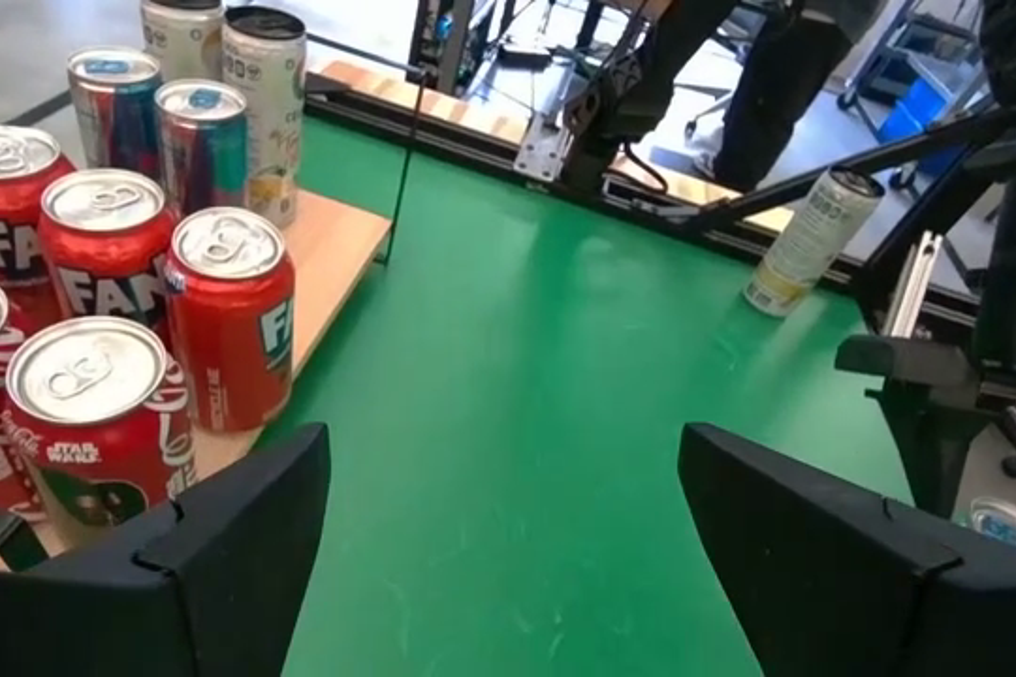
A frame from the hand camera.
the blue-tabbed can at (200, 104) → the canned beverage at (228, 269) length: 141 mm
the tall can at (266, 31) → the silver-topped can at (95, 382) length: 300 mm
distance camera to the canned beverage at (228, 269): 288 mm
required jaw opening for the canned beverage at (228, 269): 58 mm
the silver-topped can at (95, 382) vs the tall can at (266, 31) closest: the silver-topped can
